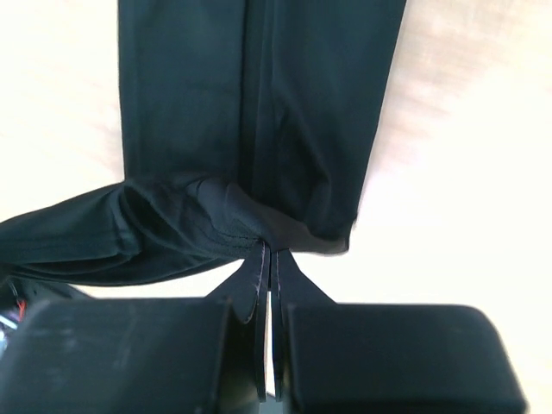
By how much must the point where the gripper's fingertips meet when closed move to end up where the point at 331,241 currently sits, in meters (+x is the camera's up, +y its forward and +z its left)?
(-0.009, 0.118, -0.046)

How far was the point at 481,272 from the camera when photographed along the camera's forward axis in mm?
261

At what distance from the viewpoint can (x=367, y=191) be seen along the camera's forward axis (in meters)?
0.266

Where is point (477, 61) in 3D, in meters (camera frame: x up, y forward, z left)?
(0.095, 0.218, -0.131)

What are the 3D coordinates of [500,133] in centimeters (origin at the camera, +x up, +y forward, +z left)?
(5.0, 22.7, -15.2)

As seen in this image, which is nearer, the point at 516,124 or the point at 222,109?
the point at 516,124

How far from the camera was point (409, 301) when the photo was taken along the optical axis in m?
0.287

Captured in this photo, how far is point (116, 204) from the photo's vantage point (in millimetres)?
217

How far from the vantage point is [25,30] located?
0.308 m

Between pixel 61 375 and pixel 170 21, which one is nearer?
pixel 61 375

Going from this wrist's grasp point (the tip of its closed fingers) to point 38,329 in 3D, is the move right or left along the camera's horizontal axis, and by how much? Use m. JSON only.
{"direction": "left", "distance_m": 0.021}

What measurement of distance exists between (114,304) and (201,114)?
264 mm

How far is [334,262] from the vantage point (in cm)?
29.5

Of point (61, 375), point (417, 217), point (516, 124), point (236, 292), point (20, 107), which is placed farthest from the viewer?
point (20, 107)

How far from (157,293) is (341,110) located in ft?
0.895

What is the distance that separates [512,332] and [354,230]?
5.94 inches

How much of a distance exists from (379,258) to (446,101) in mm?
130

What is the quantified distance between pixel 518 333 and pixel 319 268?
0.166 meters

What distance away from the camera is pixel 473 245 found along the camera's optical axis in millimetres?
256

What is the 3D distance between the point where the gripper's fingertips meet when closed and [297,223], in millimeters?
108

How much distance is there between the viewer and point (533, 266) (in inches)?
9.79

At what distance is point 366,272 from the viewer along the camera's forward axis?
29.0cm

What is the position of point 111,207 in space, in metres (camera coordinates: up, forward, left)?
(0.000, 0.219, 0.108)

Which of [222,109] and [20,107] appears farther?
[20,107]

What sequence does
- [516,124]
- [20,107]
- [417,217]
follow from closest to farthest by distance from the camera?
[516,124], [417,217], [20,107]

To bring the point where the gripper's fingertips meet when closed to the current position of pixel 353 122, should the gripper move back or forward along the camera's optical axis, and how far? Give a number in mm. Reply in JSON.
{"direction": "forward", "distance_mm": 98}

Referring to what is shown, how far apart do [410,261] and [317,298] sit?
215 mm
